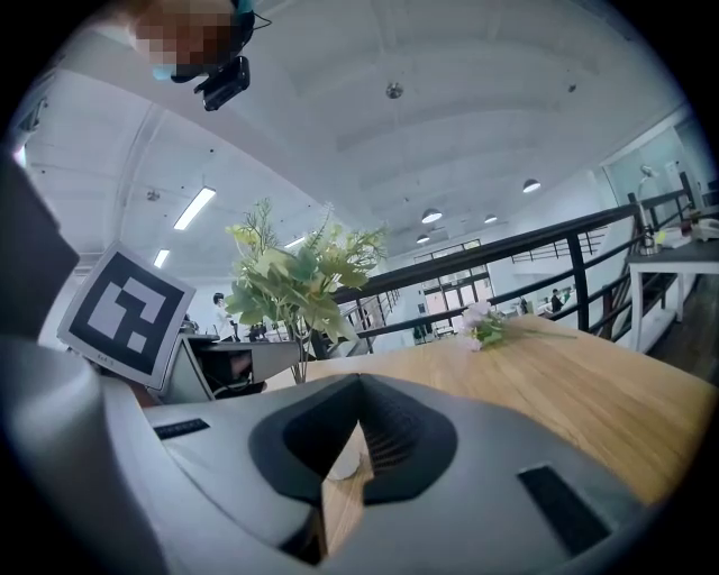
Operator: Work out how far the point at column 425, row 147 is from the camera's viewpoint.
Robot: Approx. 2.88 meters.
Operator: is the camera less than 2 meters away from the point at column 274, row 183
(Y/N)
Robot: N.
Operator: Does the point at column 260, row 181 lie beyond 1 meter of the camera? (Y/N)
Robot: Y.
